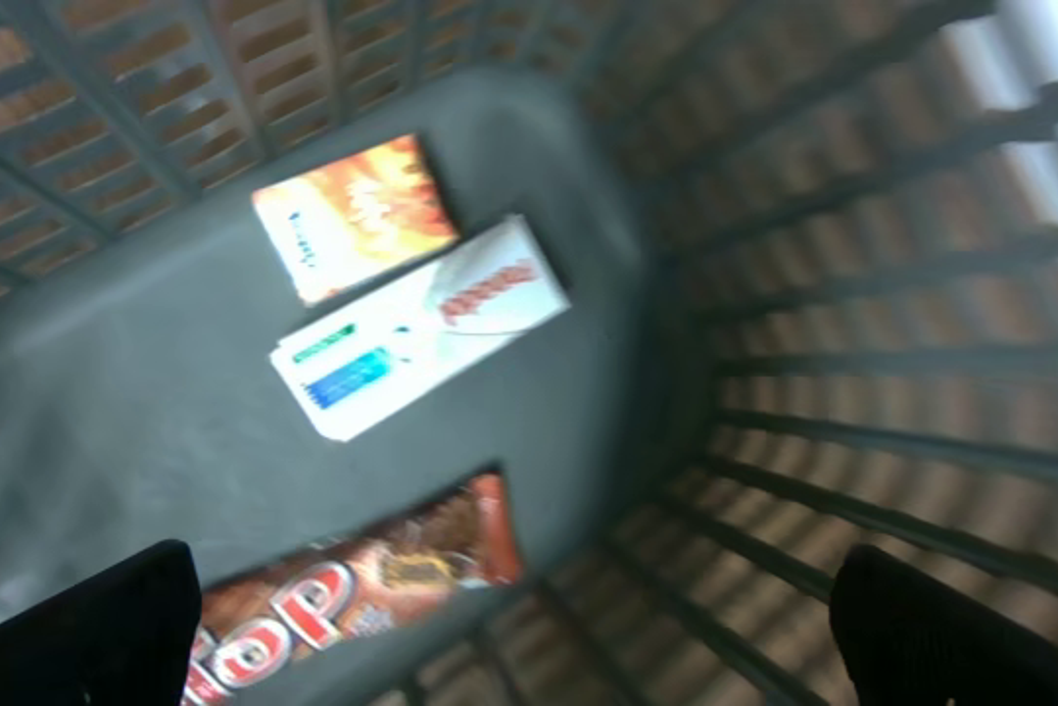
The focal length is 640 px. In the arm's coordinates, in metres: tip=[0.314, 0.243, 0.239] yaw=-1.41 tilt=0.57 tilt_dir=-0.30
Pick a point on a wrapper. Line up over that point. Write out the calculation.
Wrapper: at (355, 587)
Spot straight below the gripper: (392, 445)
Offset right in the image ≈ -0.017 m
Offset up in the image ≈ -0.059 m
Image right, in the arm's axes = (cos(yaw), sin(yaw)) = (cos(-1.41), sin(-1.41)) = (0.160, -0.987)
Image up, in the arm's axes = (-sin(yaw), cos(yaw)) = (0.987, 0.160)
Move = offset right × image right + offset up × image up = -0.017 × (0.160, -0.987) + (-0.059) × (0.987, 0.160) = (-0.061, 0.007) m
Target = tip + move = (0.314, 0.243) + (-0.061, 0.007) = (0.253, 0.250) m
Length of the move = √((-0.061)² + 0.007²) = 0.061 m
Lined up already (within 0.02 m)? 0.061 ≥ 0.02, so no
